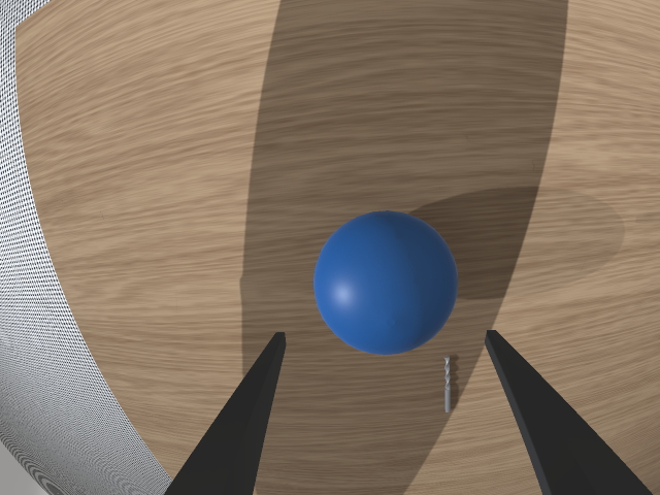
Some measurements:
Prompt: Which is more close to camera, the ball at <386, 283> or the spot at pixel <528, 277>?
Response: The ball at <386, 283> is closest.

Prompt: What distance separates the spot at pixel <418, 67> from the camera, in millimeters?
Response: Close to 152 millimeters.

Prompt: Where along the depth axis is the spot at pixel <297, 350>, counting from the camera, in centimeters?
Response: Its depth is about 21.8 centimeters.

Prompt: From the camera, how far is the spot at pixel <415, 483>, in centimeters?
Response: The camera is 26.9 centimeters from the spot at pixel <415, 483>.

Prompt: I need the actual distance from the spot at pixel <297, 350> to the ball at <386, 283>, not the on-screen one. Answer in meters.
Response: About 0.115 meters, straight-line.

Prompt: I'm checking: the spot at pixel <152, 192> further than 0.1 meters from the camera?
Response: yes

